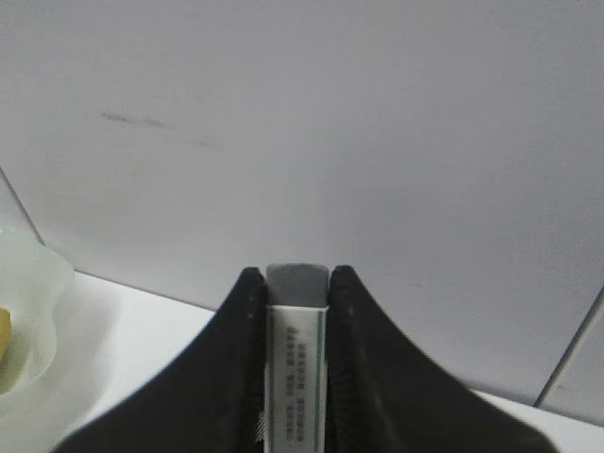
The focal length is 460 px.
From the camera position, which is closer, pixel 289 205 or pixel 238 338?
pixel 238 338

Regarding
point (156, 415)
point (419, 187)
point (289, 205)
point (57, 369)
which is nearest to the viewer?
point (156, 415)

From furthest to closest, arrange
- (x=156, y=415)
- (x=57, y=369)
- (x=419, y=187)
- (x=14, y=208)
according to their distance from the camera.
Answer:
(x=14, y=208)
(x=57, y=369)
(x=419, y=187)
(x=156, y=415)

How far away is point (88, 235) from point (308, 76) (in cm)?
23.9

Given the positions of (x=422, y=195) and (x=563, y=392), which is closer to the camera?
(x=422, y=195)

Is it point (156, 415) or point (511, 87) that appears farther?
point (511, 87)

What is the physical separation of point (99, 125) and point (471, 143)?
0.21 metres

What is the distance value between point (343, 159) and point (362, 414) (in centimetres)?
17.1

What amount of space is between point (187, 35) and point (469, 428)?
21.1 centimetres

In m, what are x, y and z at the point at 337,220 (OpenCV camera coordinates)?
(0.019, 0.006, 0.258)

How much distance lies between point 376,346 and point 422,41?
0.14 meters

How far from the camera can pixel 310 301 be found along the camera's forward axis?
0.11 meters

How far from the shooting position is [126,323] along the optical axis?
346 mm

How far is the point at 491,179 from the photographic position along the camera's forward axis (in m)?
0.21

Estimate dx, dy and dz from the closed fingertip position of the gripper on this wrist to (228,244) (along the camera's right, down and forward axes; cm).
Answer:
(-4.8, -0.2, 18.4)

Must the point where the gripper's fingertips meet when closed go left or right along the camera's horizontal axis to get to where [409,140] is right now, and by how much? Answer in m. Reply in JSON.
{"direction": "right", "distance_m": 0.049}

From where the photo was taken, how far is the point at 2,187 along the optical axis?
1.193 feet

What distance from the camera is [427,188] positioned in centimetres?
22.5

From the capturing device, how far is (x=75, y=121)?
0.944 ft

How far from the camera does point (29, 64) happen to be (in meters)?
0.27

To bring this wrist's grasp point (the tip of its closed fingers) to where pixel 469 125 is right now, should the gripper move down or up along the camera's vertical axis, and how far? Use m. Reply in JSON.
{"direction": "up", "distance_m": 0.061}

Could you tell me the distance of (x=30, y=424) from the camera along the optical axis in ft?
0.95

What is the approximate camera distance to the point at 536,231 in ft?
0.72

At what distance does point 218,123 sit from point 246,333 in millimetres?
179

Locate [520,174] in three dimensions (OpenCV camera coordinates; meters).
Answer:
(0.095, -0.015, 0.204)

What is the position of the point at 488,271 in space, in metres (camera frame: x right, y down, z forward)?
(0.096, 0.032, 0.242)

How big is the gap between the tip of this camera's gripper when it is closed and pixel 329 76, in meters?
0.12
